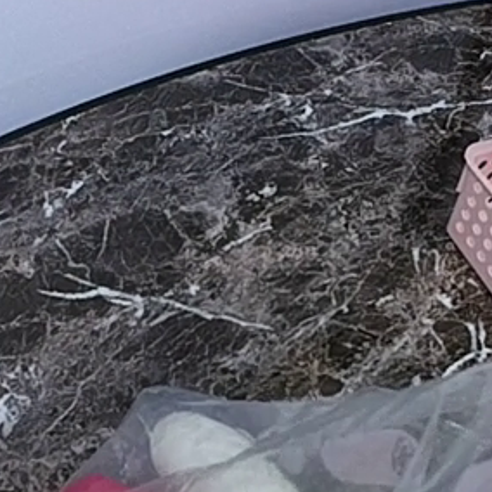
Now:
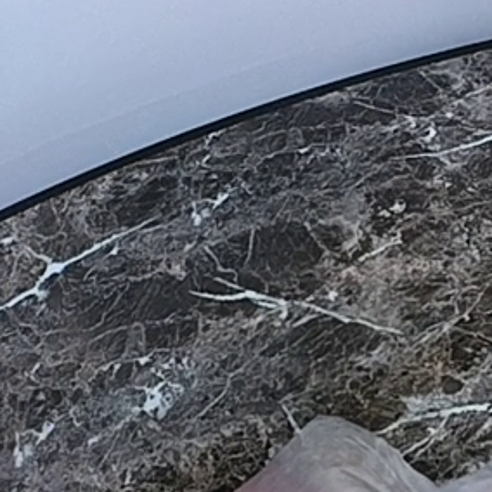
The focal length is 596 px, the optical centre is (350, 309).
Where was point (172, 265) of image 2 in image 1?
[20, 262]
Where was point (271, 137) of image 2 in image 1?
[132, 120]
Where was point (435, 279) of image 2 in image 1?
[309, 268]
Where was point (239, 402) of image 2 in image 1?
[91, 414]
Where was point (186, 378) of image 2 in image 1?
[33, 388]
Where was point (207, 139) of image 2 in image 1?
[64, 124]
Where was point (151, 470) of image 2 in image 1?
out of view
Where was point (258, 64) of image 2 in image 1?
[122, 42]
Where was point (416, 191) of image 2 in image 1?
[289, 172]
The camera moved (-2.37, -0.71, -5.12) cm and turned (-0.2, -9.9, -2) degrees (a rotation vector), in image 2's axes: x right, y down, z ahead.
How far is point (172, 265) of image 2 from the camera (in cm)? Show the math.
Same point in image 1: (20, 262)
Lens distortion: too large to triangulate
Depth by eye ~ 48.0 cm
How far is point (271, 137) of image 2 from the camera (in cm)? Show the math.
Same point in image 1: (132, 120)
Lens distortion: too large to triangulate
Depth by eye ~ 56.1 cm
